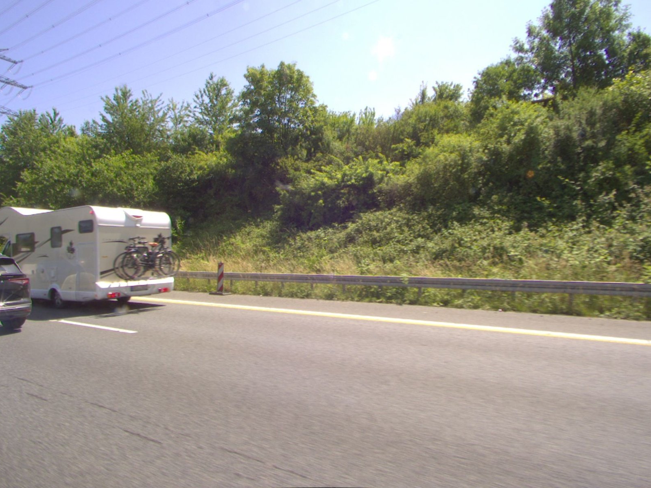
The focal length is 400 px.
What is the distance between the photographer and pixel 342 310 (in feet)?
35.6

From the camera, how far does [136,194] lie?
1035 inches

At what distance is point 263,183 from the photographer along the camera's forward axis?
2589cm

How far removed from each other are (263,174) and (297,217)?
21.1 feet

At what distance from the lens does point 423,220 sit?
16.9m

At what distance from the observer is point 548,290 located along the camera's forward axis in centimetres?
1047

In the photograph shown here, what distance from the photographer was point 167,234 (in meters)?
11.5

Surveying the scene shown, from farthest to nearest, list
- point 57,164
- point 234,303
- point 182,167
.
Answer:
point 57,164 > point 182,167 > point 234,303

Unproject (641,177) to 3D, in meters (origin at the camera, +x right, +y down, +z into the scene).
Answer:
(11.02, -2.24, 14.05)

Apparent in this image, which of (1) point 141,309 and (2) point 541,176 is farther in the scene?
(2) point 541,176

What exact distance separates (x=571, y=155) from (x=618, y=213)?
10.2 feet

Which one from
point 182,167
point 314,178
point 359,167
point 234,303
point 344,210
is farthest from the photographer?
point 182,167

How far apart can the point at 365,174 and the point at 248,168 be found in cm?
1108

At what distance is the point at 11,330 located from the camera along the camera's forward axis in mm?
7990

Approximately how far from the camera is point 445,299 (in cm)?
1164

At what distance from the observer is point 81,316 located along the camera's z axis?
32.2 ft

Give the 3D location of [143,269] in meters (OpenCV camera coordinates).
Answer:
(-4.94, 0.68, 10.81)

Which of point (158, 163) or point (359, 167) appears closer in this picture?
point (359, 167)

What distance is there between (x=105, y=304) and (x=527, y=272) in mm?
12443

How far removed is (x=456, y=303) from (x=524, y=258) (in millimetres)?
3233

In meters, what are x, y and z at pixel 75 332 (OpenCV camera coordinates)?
(-4.78, 1.64, 7.56)

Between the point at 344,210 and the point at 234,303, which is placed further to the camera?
the point at 344,210

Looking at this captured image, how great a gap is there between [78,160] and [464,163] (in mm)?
28239
